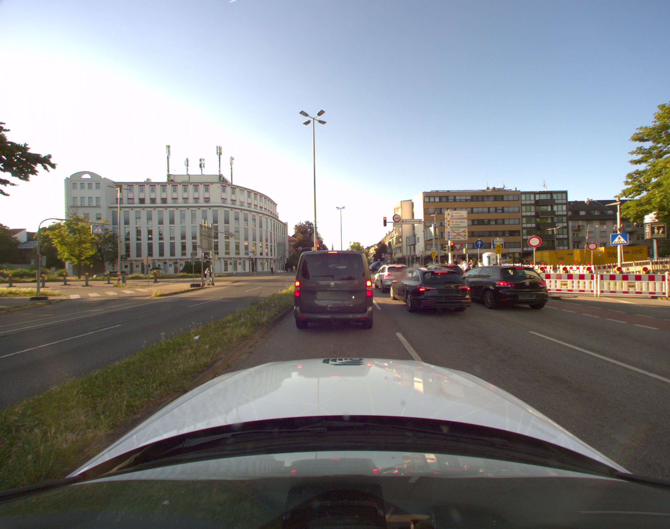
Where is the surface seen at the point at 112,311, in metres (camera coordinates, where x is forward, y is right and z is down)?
(10.06, -9.11, 1.91)

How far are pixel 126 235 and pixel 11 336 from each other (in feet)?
228

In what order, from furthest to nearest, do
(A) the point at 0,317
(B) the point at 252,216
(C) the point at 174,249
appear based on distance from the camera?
(B) the point at 252,216, (C) the point at 174,249, (A) the point at 0,317

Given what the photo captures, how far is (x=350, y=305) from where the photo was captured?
221 inches

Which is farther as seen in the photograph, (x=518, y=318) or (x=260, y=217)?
(x=260, y=217)

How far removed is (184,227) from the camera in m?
56.9

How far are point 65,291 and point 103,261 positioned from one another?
38.6 metres

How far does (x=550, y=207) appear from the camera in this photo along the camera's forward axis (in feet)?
199

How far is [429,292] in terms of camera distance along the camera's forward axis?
7391 mm

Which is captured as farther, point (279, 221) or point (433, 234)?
point (279, 221)

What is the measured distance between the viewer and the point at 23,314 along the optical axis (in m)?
11.1

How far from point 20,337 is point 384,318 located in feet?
30.5

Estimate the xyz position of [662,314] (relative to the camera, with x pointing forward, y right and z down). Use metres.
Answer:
(7.32, 9.41, 1.48)

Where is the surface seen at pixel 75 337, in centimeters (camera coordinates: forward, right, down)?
(592, -625, 173)

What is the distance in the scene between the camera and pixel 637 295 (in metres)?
11.3

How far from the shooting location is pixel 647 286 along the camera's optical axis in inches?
515

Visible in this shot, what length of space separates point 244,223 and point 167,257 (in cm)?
1840

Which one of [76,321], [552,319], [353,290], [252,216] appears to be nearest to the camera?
[353,290]

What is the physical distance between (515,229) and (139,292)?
232 feet

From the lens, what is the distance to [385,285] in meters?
13.3

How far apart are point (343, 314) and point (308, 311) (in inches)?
31.2

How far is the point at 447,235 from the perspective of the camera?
22.1m

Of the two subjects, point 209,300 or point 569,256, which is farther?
point 569,256
